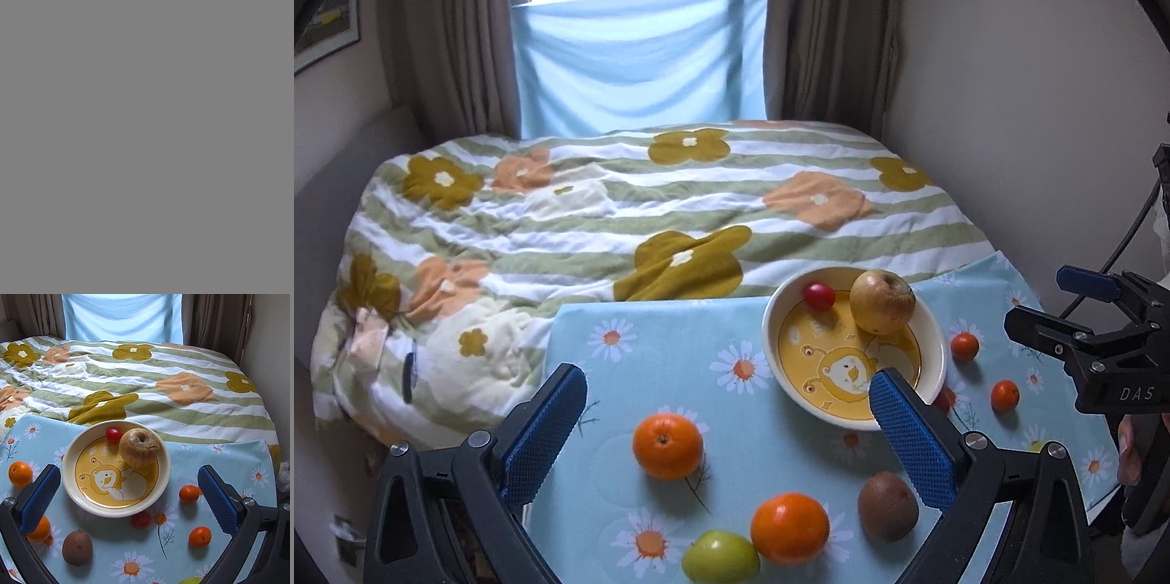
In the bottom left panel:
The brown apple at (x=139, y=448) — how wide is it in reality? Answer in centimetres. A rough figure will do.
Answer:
roughly 7 centimetres
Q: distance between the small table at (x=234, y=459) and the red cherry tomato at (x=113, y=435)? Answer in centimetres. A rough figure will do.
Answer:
roughly 27 centimetres
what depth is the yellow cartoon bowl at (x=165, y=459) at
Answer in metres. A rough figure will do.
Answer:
roughly 0.28 metres
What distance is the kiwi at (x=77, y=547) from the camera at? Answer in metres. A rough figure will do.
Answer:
roughly 0.18 metres
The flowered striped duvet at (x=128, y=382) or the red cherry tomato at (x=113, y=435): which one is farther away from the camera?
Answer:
the flowered striped duvet
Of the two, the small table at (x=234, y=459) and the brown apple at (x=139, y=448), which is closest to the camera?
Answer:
the brown apple
